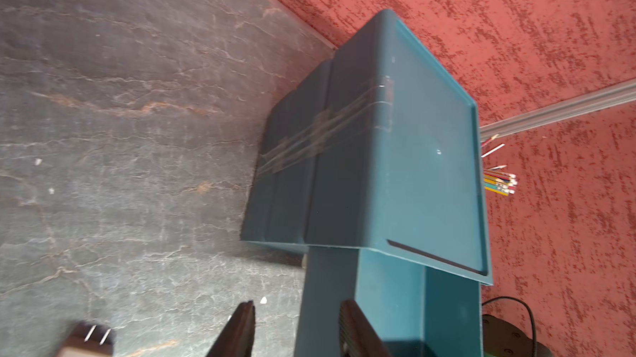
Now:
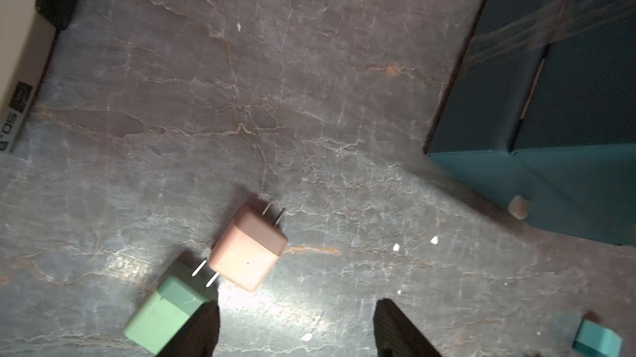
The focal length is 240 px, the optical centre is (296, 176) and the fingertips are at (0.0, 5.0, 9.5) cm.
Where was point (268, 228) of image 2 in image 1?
[88, 353]
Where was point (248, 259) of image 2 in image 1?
out of view
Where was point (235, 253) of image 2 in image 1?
out of view
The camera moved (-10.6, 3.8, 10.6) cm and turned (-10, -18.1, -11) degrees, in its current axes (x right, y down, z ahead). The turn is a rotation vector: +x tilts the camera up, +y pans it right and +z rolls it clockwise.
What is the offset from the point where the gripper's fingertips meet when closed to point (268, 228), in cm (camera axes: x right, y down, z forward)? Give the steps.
In image 1: (88, 353)
Lens distortion: small
Without the rotation = (88, 353) rotated by (10, 18.1, 11) degrees = (188, 246)
Disparity in x = 188 - 268 = -80 px
Pixels from centre = 188 - 296 = -108 px
Depth = (focal length · move right - pixels from centre · move ahead) / disparity = (240 · (-10.6) - (-108) · 10.6) / (-80) = (-2544 - (-1144.8)) / (-80) = -1399.2 / (-80) = 17.5 cm
Right of the camera ≈ -2.0 cm
Down from the camera ≈ 3.6 cm
Offset = (right, down, depth) - fingertips = (-2.0, 3.6, 17.5) - (0.0, 5.0, 9.5) = (-2.0, -1.4, 8.0) cm
If I closed now, would that point be between the fingertips? no
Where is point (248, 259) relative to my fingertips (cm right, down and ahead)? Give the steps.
In image 1: out of view, so can't triangulate
Estimated depth ≈ 17.2 cm
Right of the camera ≈ -3.4 cm
Down from the camera ≈ 5.6 cm
Offset = (right, down, depth) - fingertips = (-3.4, 5.6, 17.2) - (0.0, 5.0, 9.5) = (-3.4, 0.6, 7.7) cm
If I closed now, would that point be between the fingertips? no
